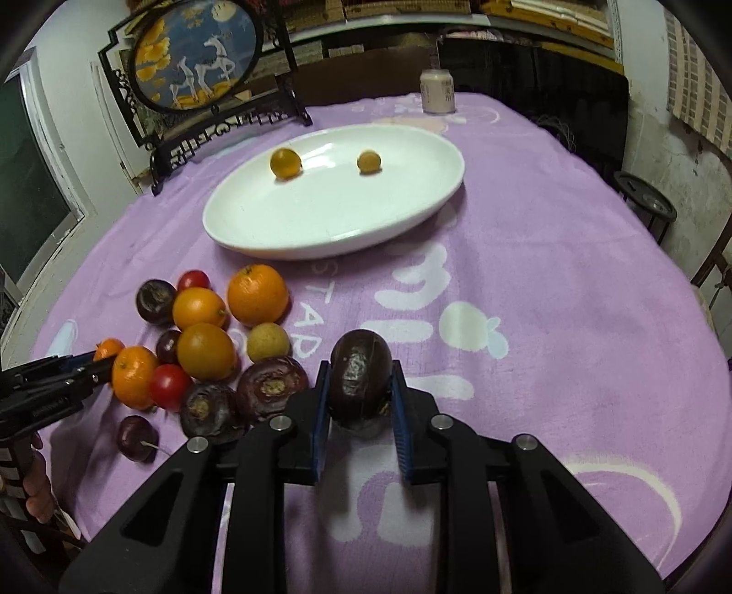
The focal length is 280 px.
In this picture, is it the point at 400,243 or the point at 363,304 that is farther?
the point at 400,243

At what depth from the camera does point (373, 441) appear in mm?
121

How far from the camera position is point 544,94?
137.5cm

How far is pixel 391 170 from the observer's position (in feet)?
0.903

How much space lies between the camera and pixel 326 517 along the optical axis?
9.7 cm

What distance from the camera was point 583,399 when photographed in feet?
0.342

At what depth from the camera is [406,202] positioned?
9.00 inches

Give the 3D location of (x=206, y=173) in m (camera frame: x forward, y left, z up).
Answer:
(0.443, 0.300, 0.240)

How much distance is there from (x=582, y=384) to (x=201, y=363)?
20.8cm

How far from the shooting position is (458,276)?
17.3cm

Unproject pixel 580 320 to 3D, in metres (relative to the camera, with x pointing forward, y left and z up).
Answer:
(0.132, -0.131, -0.014)

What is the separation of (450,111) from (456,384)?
512 mm

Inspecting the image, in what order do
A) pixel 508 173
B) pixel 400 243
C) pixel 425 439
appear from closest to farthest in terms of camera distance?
pixel 425 439 → pixel 400 243 → pixel 508 173

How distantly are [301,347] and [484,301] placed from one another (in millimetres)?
112

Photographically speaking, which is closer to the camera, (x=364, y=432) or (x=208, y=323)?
(x=364, y=432)

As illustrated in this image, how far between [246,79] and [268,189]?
1.322 ft

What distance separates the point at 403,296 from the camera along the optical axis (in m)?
0.173

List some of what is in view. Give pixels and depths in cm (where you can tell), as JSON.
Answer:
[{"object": "black framed screen", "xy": [201, 69]}, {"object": "dark purple passion fruit", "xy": [360, 377], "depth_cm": 10.0}, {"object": "small can", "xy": [437, 90], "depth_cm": 39.8}, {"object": "white oval plate", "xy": [394, 220], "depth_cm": 16.7}, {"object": "cherry", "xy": [136, 437]}]
